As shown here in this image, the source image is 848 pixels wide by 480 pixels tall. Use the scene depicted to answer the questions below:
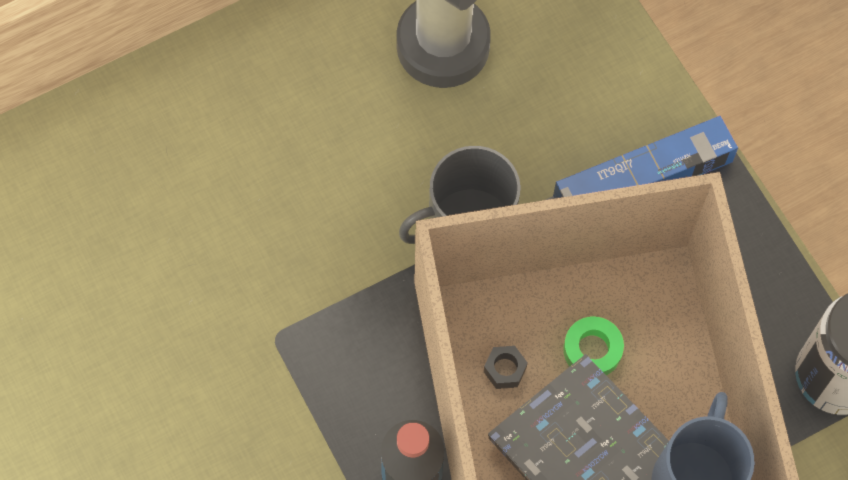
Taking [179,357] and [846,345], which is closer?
[846,345]

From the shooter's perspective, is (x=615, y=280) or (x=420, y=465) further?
(x=615, y=280)

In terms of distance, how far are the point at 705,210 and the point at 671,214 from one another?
0.035m

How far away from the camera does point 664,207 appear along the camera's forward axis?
73.09 inches

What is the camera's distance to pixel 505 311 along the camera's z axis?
1945 mm

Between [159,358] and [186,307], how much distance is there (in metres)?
0.061

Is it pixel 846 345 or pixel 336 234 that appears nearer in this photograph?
pixel 846 345

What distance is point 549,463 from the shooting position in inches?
72.62

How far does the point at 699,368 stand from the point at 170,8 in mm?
680

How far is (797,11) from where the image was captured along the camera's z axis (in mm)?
3142

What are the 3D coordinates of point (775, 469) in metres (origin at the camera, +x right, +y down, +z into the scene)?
(0.328, 0.214, 1.750)

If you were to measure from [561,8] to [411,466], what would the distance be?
1.932ft

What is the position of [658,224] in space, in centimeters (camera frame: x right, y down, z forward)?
(23.7, -1.6, 189.8)

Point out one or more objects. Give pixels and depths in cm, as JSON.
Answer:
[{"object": "nut", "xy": [511, 356], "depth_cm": 191.2}, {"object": "box", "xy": [658, 161], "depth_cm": 197.1}]

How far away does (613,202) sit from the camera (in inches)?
71.63

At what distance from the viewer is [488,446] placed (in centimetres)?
189.1

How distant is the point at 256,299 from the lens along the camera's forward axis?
76.79 inches

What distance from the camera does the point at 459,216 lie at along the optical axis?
1803mm
